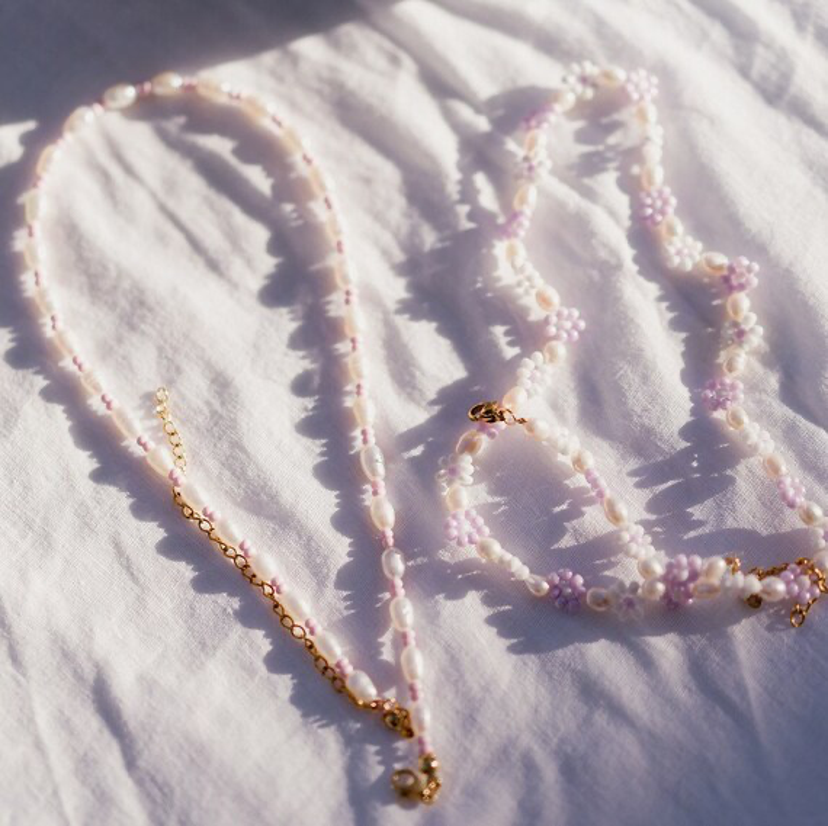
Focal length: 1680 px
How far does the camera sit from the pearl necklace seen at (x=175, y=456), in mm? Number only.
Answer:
353
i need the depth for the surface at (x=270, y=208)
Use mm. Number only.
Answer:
377
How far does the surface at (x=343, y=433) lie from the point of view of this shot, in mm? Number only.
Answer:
355
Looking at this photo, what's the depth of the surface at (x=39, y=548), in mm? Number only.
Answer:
346
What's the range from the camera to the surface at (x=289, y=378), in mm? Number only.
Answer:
361
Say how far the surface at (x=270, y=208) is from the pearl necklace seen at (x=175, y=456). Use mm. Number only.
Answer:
63
